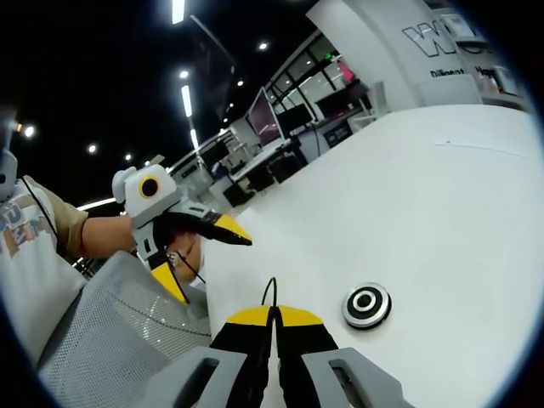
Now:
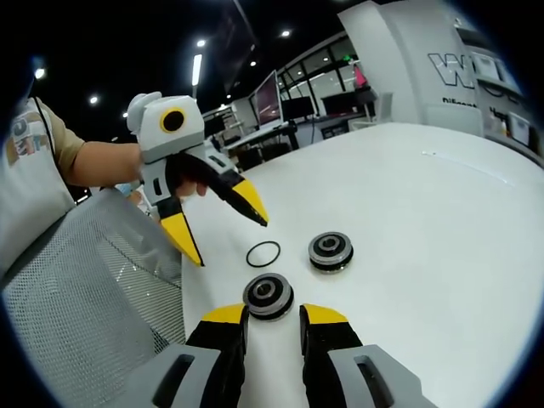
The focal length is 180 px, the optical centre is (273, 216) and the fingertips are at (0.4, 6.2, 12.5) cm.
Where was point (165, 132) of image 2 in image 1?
[145, 198]
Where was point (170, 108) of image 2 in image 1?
[144, 177]
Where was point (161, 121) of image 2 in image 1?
[140, 190]
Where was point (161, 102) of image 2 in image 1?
[136, 174]
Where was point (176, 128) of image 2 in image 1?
[153, 193]
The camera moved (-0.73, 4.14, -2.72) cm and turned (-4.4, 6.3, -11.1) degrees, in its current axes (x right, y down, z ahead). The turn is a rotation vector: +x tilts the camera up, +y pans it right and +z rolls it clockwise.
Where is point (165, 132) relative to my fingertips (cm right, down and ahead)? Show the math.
Match in image 1: (145, 198)
Lens distortion: too large to triangulate
Depth by eye ≈ 14.7 cm
Right of the camera ≈ -11.2 cm
Down from the camera ≈ -8.7 cm
Offset = (right, down, depth) - fingertips = (-11.2, -8.7, 14.7) - (0.4, 6.2, 12.5) = (-11.6, -14.9, 2.2) cm
Is that point where the fingertips would close? no
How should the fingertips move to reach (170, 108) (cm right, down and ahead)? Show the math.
Match in image 1: (144, 177)
Lens distortion: too large to triangulate
Depth by eye ≈ 13.7 cm
Right of the camera ≈ -10.6 cm
Down from the camera ≈ -11.0 cm
Offset = (right, down, depth) - fingertips = (-10.6, -11.0, 13.7) - (0.4, 6.2, 12.5) = (-11.0, -17.2, 1.2) cm
Is that point where the fingertips would close? no
